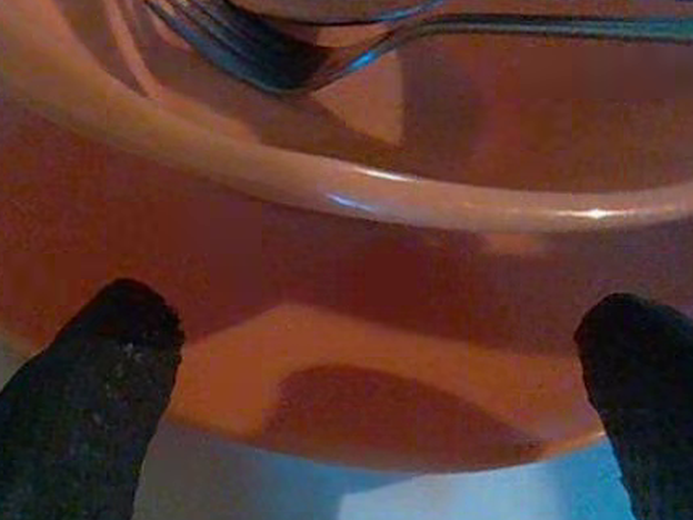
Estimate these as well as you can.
Of the fork located at x=267, y=46 and the surface at x=165, y=318, which sits deeper in the scene?
fork located at x=267, y=46

Does the surface at x=390, y=152 appear deeper in the image than the surface at x=598, y=205? Yes or no?
Yes.

The surface at x=62, y=486 is how far from the camera? Give it in m. No need to be exact. Digits only.
0.06

Which is the closer of the two, the surface at x=162, y=47 or the surface at x=369, y=191?
surface at x=369, y=191

Say the depth of the surface at x=259, y=401. Give it in m. No need to be exact. Digits only.
0.11

